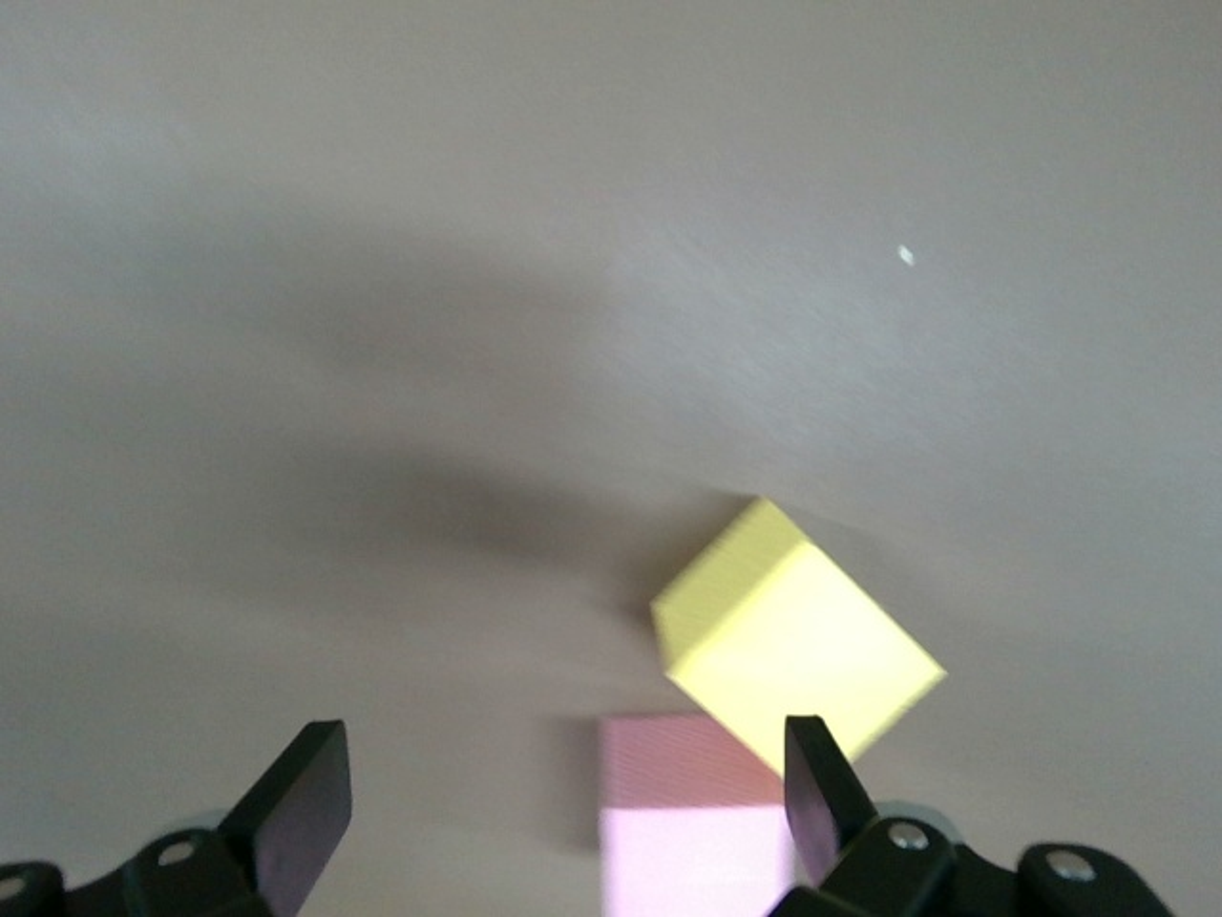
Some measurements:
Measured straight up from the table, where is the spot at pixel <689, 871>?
5.2 cm
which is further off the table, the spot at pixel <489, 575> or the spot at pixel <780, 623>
The spot at pixel <780, 623>
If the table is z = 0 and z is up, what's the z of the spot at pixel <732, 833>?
5.3 cm
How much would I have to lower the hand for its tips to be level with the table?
11.5 cm
